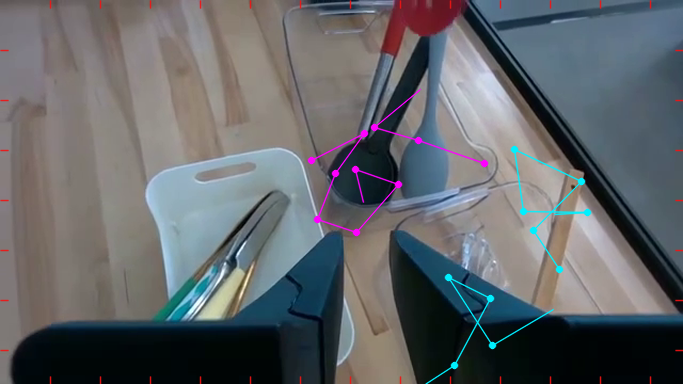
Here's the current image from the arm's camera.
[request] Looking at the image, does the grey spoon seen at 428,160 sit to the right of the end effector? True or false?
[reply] true
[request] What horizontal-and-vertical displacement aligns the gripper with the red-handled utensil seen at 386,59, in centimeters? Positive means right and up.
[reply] 4.3, 5.6
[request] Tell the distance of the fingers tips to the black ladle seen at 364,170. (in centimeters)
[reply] 27.7
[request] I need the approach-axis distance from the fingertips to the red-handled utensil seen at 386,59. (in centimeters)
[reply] 33.7
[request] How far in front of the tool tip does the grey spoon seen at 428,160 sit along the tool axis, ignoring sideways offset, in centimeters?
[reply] 28.5
